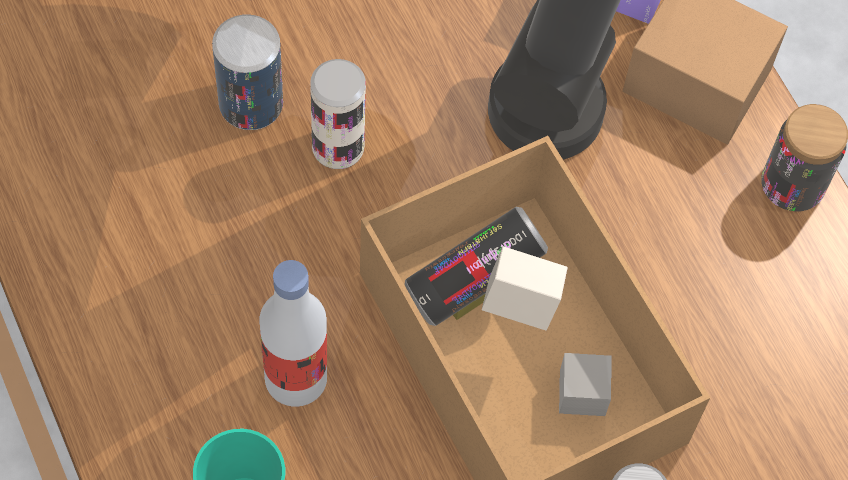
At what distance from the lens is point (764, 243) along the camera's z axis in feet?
6.373

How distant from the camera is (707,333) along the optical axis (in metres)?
1.897

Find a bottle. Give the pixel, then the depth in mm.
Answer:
[293, 338], 1711 mm

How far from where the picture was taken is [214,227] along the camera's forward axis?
6.319 ft

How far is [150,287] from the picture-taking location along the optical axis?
1895 millimetres

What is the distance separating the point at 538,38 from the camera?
6.014 ft

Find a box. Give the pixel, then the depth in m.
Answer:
(524, 288), 1.754 m

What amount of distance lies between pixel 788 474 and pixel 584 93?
0.413 metres

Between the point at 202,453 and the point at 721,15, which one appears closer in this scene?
the point at 202,453

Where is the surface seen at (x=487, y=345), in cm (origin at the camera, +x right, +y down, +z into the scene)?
(6.2, 10.2, 187.9)

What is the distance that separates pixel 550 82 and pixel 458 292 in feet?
0.728

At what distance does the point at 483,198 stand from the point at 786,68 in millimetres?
1223

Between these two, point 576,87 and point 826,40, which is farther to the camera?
point 826,40

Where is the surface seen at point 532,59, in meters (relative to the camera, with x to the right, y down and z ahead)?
(0.105, -0.174, 1.865)

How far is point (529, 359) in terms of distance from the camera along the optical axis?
187.4 centimetres

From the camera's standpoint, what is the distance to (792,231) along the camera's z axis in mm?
1950

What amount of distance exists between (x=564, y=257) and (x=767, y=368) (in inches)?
8.90

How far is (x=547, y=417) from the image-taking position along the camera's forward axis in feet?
6.064
